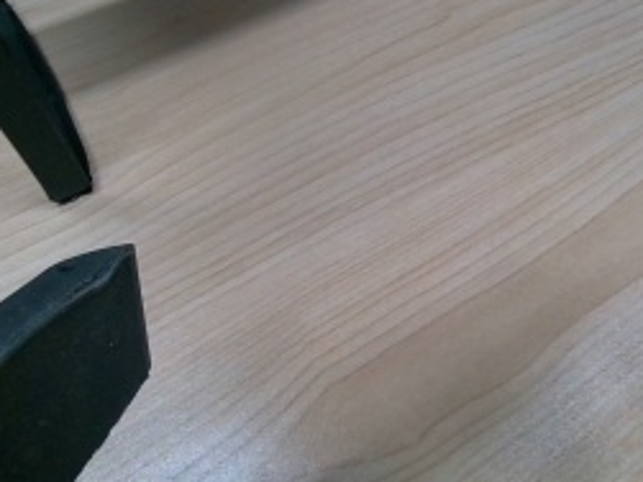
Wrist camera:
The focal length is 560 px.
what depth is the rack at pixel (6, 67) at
Approximately 14.4 cm.
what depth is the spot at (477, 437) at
Approximately 10.9 cm.
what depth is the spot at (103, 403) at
Approximately 7.9 cm.
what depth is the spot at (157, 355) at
Approximately 13.5 cm.
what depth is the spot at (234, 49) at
Approximately 22.1 cm.
